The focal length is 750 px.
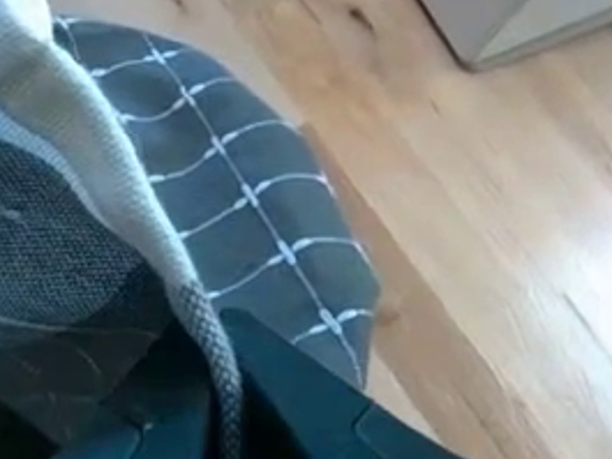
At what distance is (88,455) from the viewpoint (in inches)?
2.43

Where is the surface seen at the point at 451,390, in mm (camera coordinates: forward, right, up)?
(355, 62, -72)

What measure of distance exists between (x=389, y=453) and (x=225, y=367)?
0.03 metres

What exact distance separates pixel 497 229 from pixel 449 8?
0.12 m

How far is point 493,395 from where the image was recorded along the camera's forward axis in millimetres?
362

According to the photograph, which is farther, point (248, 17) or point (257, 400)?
point (248, 17)

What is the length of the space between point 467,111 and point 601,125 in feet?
0.27

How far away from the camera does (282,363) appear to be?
0.09m

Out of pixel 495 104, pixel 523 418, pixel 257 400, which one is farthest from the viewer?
pixel 495 104

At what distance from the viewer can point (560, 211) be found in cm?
42.1

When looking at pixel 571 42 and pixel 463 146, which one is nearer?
pixel 463 146

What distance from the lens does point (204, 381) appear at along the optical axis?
0.08 metres

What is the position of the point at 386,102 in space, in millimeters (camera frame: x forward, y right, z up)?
(405, 39, 66)

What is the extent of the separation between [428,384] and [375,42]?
0.18m

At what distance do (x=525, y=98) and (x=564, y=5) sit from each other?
5.2 cm

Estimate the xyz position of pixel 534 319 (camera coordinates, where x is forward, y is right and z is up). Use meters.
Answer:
(0.387, 0.105, -0.043)

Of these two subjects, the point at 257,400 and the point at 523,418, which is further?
the point at 523,418

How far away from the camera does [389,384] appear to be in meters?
0.34

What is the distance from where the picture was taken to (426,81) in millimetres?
421

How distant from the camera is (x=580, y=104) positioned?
0.46m

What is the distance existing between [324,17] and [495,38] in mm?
87

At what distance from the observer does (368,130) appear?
39.4cm

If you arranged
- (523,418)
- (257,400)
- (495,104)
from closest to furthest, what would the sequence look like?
(257,400) → (523,418) → (495,104)
